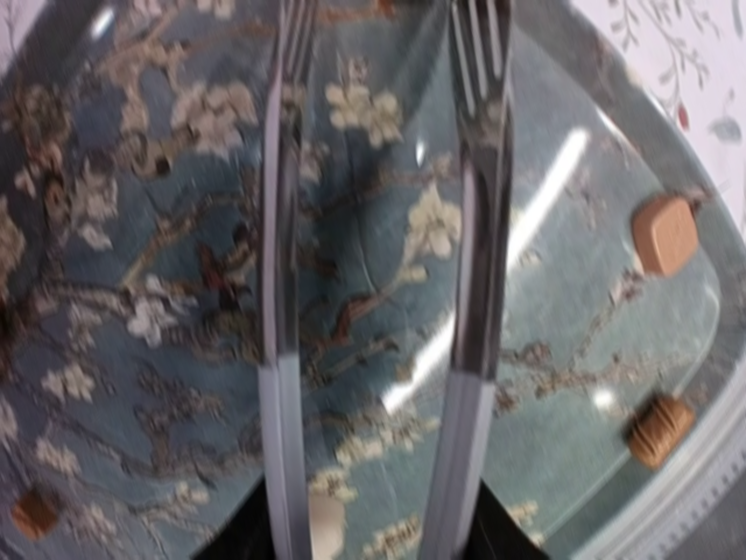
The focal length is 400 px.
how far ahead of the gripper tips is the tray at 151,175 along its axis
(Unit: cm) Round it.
5 cm

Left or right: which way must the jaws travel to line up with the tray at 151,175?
left

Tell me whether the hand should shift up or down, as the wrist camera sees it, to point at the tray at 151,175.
up

